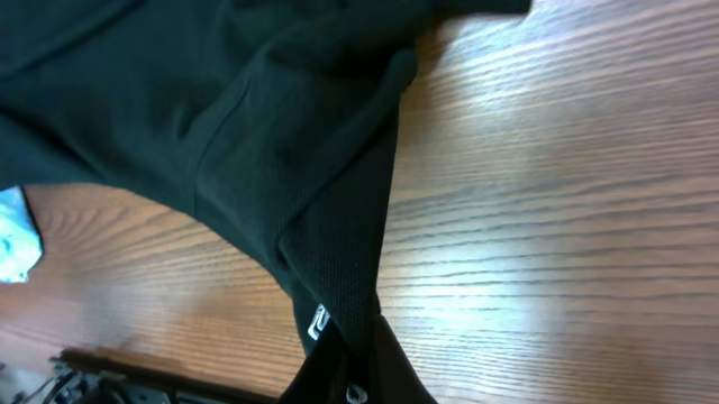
i need the depth for the spot at (x=18, y=330)
Use cm. A rough figure will do. Tell me briefly.
The estimated depth of the spot at (x=18, y=330) from the camera is 56 cm.

i need the depth for the spot at (x=142, y=58)
Use cm. A rough figure will do. Tell me briefly.
The estimated depth of the spot at (x=142, y=58) from the camera is 29 cm.

i need the depth for the spot at (x=242, y=117)
Use cm. A rough figure will do. Tell me briefly.
The estimated depth of the spot at (x=242, y=117) from the camera is 24 cm.

i need the depth for the spot at (x=549, y=368)
Use cm. A rough figure will do. Tell me briefly.
The estimated depth of the spot at (x=549, y=368) from the camera is 24 cm.

i need the depth for the spot at (x=154, y=40)
Use cm. A rough figure will do. Tell me briefly.
The estimated depth of the spot at (x=154, y=40) from the camera is 28 cm.

i need the depth for the spot at (x=422, y=117)
Use cm. A rough figure will do. Tell me briefly.
The estimated depth of the spot at (x=422, y=117) from the camera is 23 cm.

What depth would a depth sensor at the camera report for the spot at (x=393, y=98)? Use cm. A rough figure will do. Tell me briefly.
The spot at (x=393, y=98) is at a depth of 21 cm.

Give an estimate of the distance between the spot at (x=422, y=117) and the spot at (x=549, y=368). Use cm. A rough figure will do. Tell me briefly.
Going straight from the spot at (x=422, y=117) to the spot at (x=549, y=368) covers 19 cm.

